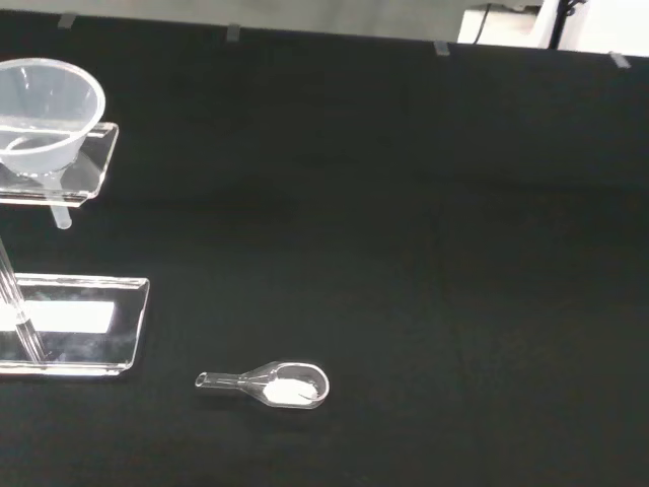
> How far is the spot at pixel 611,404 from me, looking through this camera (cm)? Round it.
About 54 centimeters.
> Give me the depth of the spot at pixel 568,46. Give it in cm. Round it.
Estimated at 133 centimeters.
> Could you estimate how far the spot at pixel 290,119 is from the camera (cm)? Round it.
78 centimeters, roughly.
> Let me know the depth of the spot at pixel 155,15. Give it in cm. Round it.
Looks like 138 centimeters.
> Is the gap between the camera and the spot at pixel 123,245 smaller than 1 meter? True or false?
True.
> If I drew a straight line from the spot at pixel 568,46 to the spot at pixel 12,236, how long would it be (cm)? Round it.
They're about 117 centimeters apart.
